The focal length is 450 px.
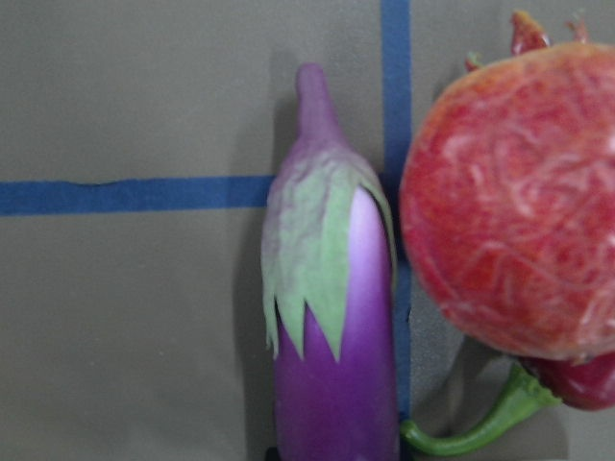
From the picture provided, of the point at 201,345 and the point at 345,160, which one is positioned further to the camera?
the point at 201,345

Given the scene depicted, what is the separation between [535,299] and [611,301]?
0.044ft

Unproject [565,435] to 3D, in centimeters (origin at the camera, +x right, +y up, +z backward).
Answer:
(10.2, -8.1, -17.6)

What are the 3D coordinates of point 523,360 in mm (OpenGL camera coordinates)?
(70, -42, -144)

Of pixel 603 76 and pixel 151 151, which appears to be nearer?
pixel 603 76

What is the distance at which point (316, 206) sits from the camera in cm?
11.2

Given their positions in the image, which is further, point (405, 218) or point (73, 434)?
point (73, 434)

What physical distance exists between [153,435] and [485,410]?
119 millimetres

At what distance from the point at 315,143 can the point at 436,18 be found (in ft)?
0.214

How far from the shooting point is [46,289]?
0.437ft

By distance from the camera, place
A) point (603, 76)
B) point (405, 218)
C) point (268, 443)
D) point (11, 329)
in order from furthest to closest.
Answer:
point (268, 443) → point (11, 329) → point (405, 218) → point (603, 76)

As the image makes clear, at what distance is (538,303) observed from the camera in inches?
3.68

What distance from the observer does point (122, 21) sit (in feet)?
0.417

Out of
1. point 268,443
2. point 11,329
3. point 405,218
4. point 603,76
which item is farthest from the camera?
point 268,443

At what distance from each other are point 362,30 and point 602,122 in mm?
79

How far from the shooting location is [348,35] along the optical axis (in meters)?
0.140

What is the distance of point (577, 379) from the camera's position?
133mm

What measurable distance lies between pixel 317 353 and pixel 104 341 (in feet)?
0.230

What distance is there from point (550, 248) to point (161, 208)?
105 mm

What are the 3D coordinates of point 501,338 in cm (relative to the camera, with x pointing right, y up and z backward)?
(4.6, -2.5, -10.6)

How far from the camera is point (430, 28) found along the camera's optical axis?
144 mm

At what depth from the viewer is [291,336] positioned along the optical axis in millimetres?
116

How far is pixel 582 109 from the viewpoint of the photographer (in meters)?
0.089
